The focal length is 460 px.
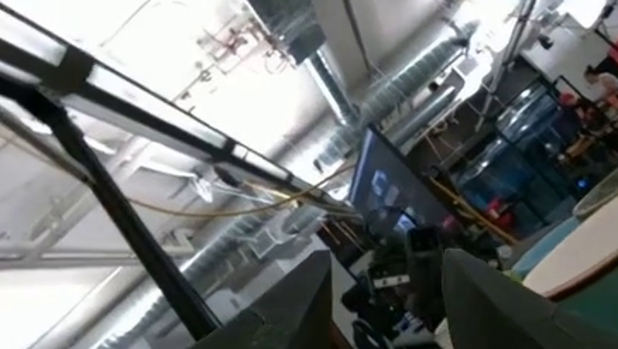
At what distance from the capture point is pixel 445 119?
571.3cm

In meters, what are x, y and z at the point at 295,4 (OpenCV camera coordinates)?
(-0.076, -1.063, 2.927)

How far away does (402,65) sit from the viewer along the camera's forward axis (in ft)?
16.96

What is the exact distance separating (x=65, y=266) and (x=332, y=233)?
2890 millimetres

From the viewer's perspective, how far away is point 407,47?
5.18 meters

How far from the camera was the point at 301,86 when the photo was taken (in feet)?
14.52

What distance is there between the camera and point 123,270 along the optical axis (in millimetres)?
4980

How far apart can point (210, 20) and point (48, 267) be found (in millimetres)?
2450

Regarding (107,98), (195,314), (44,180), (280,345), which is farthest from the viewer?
(44,180)

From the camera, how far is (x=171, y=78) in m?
3.30

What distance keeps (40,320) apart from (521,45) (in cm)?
595.8

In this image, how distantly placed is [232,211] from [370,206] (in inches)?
155.09

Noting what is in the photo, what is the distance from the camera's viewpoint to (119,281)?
5.06 m

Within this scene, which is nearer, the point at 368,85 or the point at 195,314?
the point at 195,314

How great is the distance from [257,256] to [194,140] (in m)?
3.30

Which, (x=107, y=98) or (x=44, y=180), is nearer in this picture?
(x=107, y=98)

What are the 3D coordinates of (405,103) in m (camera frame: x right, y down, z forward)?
(1.183, -0.855, 5.518)

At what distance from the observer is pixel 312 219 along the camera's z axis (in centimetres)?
566.5

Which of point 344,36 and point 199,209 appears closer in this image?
point 344,36

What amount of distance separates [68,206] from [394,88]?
11.203ft

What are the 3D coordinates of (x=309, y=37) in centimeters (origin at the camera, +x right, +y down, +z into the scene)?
(1.4, -96.6, 328.2)

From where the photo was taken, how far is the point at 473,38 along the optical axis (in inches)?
203.93

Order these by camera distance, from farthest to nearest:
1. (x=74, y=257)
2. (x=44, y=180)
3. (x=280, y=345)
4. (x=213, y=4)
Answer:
(x=74, y=257)
(x=44, y=180)
(x=213, y=4)
(x=280, y=345)
